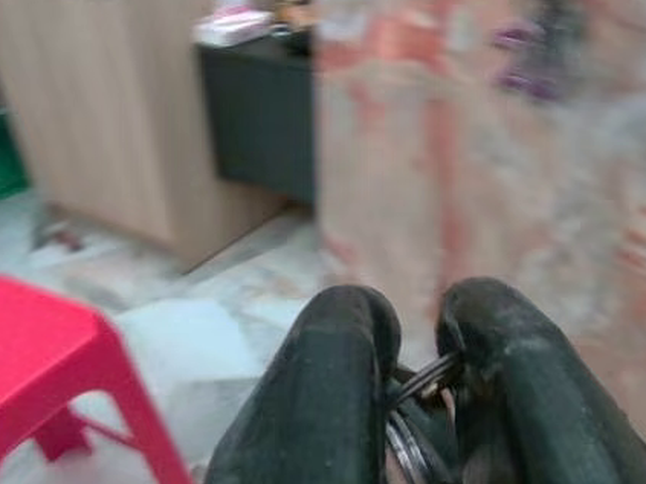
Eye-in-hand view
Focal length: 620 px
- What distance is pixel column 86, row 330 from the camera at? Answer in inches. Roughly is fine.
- 30 in.
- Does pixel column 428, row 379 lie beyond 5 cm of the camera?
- Yes.
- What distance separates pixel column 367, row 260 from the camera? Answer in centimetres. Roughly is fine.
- 59 cm.
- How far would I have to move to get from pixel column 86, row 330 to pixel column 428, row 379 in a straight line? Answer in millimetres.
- 740 mm.
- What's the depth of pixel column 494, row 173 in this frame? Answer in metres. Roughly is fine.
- 0.48 m.
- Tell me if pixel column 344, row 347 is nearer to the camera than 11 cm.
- Yes.
